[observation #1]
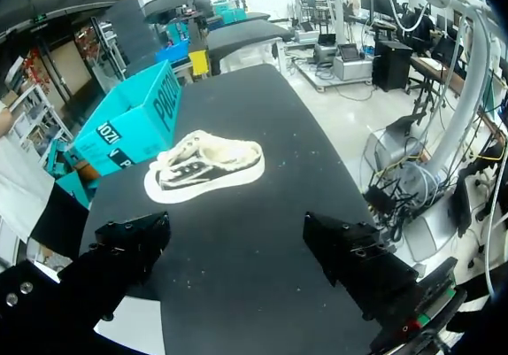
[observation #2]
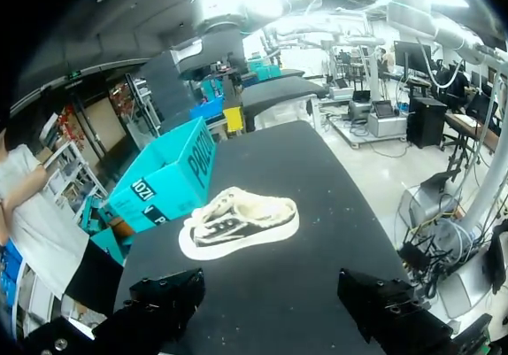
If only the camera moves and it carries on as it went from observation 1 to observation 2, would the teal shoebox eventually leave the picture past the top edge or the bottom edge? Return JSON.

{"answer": "the bottom edge"}

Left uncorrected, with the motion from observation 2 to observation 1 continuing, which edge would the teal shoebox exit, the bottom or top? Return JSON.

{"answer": "top"}

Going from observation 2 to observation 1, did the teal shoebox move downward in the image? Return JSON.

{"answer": "no"}

